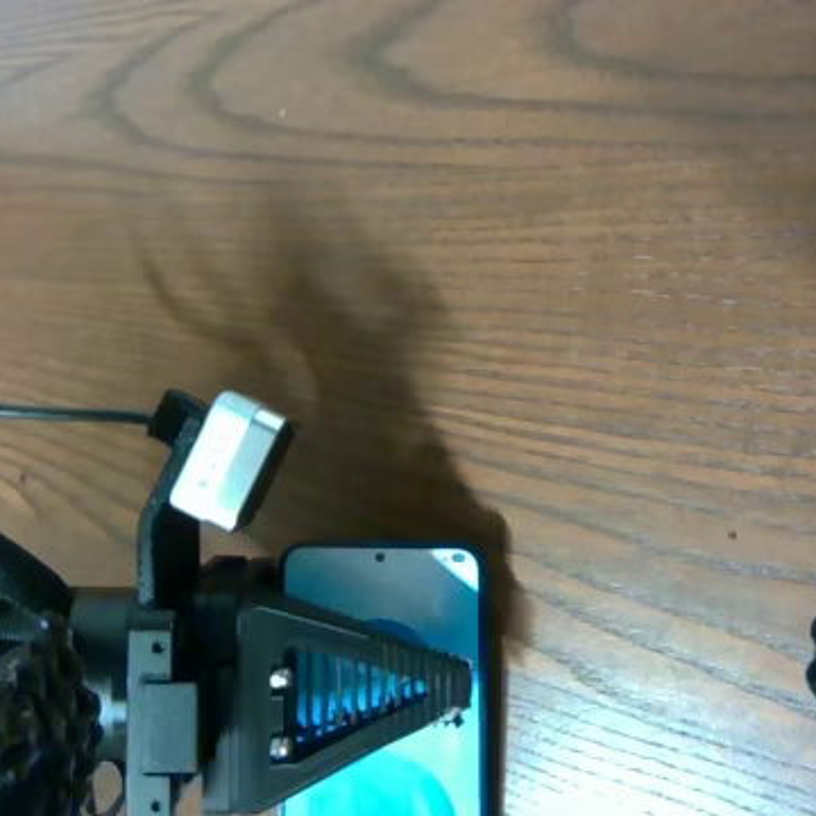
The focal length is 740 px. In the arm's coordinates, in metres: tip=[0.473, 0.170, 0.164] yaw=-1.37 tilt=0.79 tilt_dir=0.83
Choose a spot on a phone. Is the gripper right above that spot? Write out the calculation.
Phone: at (404, 588)
Spot straight below the gripper: (693, 595)
Offset right in the picture: about -0.096 m
Offset up in the picture: about 0.000 m
Picture right, in the arm's axes = (cos(yaw), sin(yaw)) = (cos(-1.37), sin(-1.37)) = (0.199, -0.980)
Picture up, in the arm's axes = (-sin(yaw), cos(yaw)) = (0.980, 0.199)
Move = offset right * picture right + offset up * picture up = -0.096 * (0.199, -0.980) + 0.000 * (0.980, 0.199) = (-0.019, 0.094) m
New position = tip + move = (0.473, 0.170) + (-0.019, 0.094) = (0.454, 0.264) m
Length of the move = sqrt((-0.019)^2 + 0.094^2) = 0.096 m
Lined up (within 0.02 m)? 0.096 >= 0.02, so no
